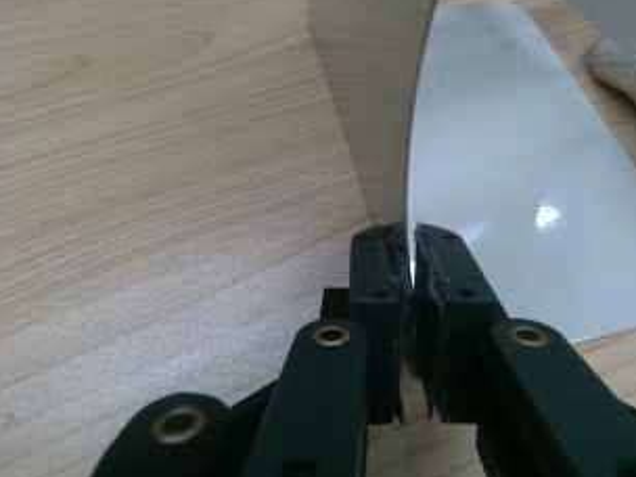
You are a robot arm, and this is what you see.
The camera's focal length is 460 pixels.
> The flat base plate at (544, 197) or the point at (310, 67), which one's closer?
(A) the point at (310, 67)
(B) the flat base plate at (544, 197)
B
> Which lies at a shorter distance from the camera: the point at (241, 199) or the point at (124, 413)?
(A) the point at (124, 413)
(B) the point at (241, 199)
A
> Along the viewing direction, how far away is the point at (67, 32)?
(A) 25 cm
(B) 17 cm
(C) 12 cm
B
> Estimate the camera's range to the point at (570, 210).
(A) 13 cm
(B) 19 cm
A
> What's the 3D distance the flat base plate at (544, 197) to the point at (124, 413)?
(A) 8 cm
(B) 4 cm
(C) 6 cm
(D) 12 cm
D
> i need the depth for the point at (88, 80)
(A) 29 cm
(B) 16 cm
(C) 5 cm
(D) 8 cm
B
